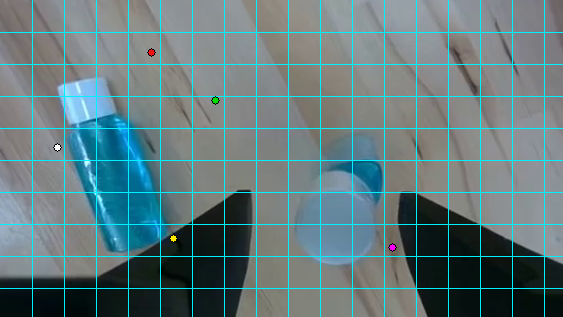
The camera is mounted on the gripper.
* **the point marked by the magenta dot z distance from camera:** 196 millimetres.
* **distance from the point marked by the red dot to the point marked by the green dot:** 41 millimetres.
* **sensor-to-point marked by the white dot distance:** 208 millimetres.
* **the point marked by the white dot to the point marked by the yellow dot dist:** 172 millimetres.
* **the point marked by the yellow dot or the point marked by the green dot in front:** The point marked by the yellow dot.
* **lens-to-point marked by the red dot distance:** 189 millimetres.
